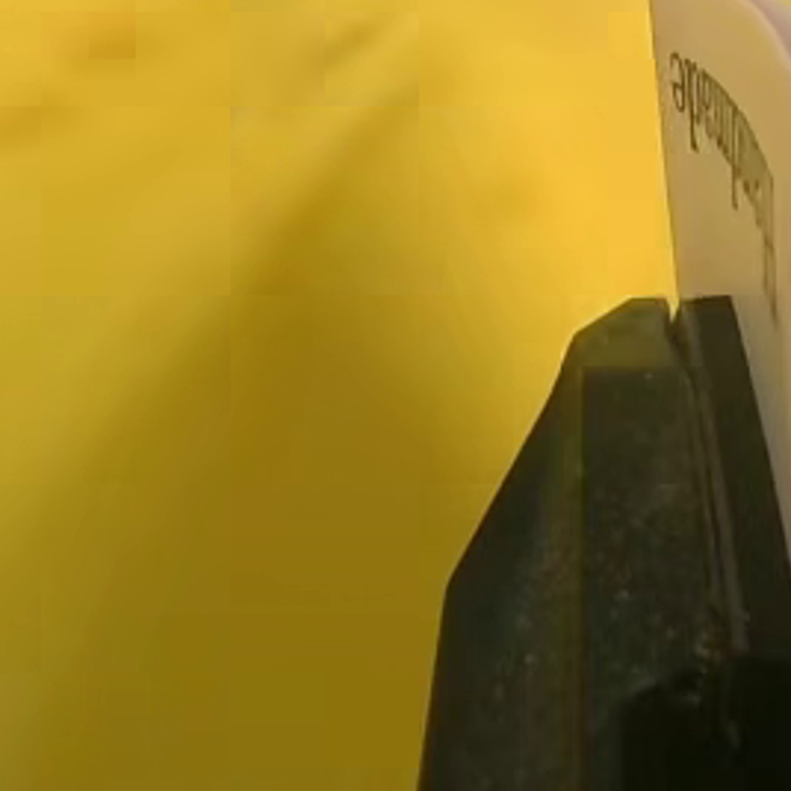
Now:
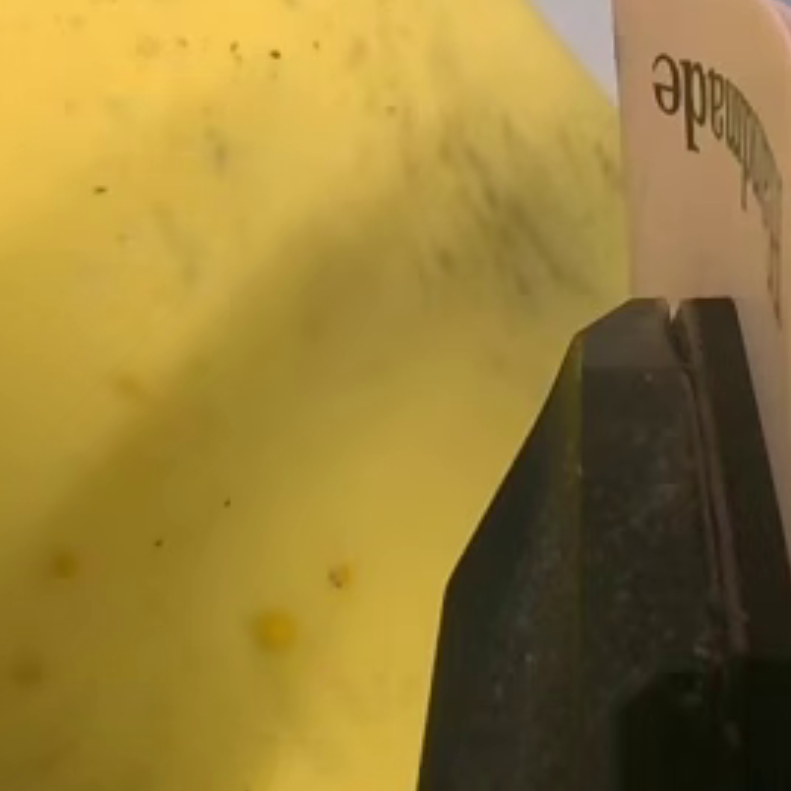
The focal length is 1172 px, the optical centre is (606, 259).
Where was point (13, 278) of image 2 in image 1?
out of view
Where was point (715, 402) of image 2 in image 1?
on the gripper
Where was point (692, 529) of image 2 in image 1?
on the gripper
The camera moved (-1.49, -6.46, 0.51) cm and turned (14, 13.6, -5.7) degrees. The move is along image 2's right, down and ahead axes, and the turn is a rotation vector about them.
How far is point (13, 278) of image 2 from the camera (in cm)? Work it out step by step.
Same point in image 1: out of view, so can't triangulate
Depth by eye ~ 17.2 cm
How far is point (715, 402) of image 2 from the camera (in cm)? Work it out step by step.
Same point in image 1: it moves with the camera, so can't triangulate
Depth by eye ~ 7.3 cm
